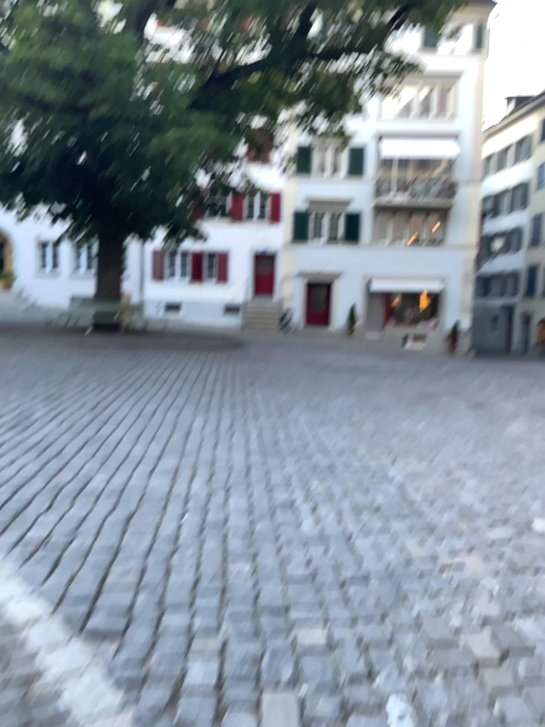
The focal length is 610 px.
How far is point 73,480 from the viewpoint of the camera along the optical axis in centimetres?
403

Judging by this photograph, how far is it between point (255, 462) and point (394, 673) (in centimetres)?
254

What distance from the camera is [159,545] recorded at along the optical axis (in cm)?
311

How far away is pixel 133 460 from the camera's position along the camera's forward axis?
4.50m

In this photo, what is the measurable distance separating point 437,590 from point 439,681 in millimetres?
676

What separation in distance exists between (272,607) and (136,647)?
1.95 ft

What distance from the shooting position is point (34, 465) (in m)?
4.29

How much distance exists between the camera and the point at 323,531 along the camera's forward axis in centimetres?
338

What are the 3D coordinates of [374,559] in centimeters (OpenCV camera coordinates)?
(52, 102, 305)

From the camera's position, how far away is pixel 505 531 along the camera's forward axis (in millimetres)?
3463

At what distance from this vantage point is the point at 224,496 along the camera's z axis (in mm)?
3846

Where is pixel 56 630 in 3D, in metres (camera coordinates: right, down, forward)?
(-0.82, 1.05, 2.32)

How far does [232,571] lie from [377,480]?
175cm

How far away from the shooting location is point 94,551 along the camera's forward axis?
119 inches

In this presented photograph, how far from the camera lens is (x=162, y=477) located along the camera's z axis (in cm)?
417

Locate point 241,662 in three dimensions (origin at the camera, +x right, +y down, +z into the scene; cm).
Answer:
(-11, 109, 217)

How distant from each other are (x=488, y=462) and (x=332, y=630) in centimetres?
283
